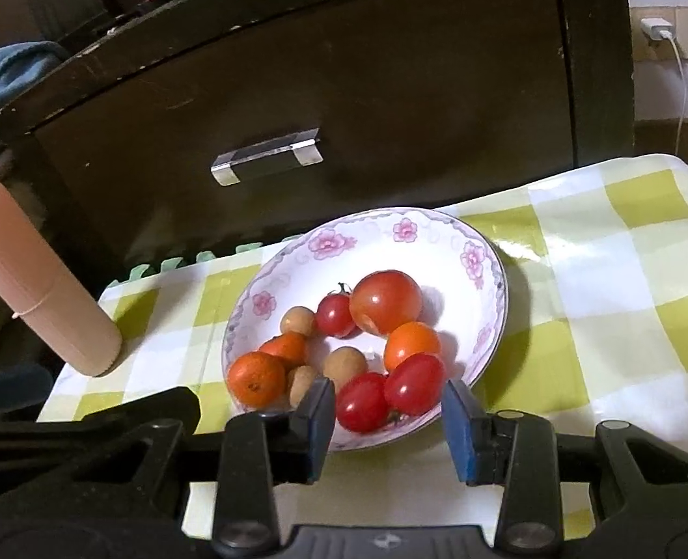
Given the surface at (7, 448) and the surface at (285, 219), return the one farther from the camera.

The surface at (285, 219)

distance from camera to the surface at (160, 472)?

About 0.073 meters

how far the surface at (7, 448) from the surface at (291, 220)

About 0.330 meters

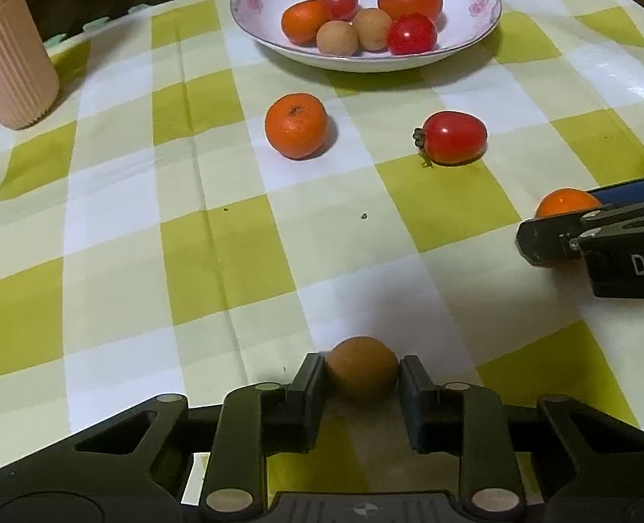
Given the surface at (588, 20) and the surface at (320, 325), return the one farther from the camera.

The surface at (588, 20)

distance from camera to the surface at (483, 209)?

About 0.210 meters

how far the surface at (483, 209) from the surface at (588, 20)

About 0.245 meters

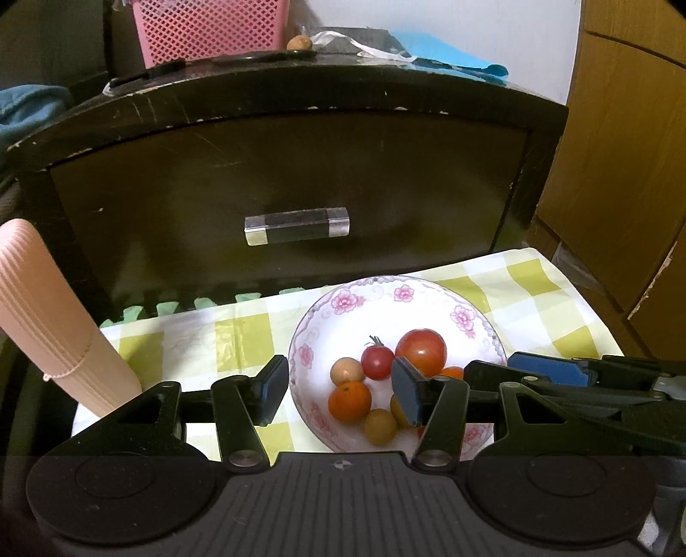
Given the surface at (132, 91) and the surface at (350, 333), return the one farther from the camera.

The surface at (350, 333)

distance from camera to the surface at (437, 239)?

About 0.333 meters

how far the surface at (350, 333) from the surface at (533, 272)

About 0.248 meters

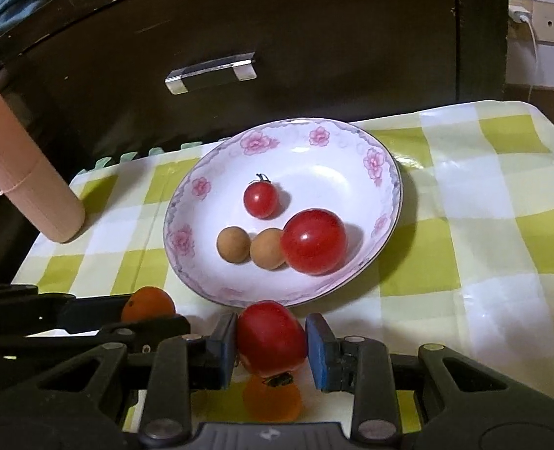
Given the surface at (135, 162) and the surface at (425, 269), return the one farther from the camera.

The surface at (135, 162)

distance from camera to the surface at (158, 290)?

About 0.193 meters

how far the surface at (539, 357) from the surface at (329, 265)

About 0.148 meters

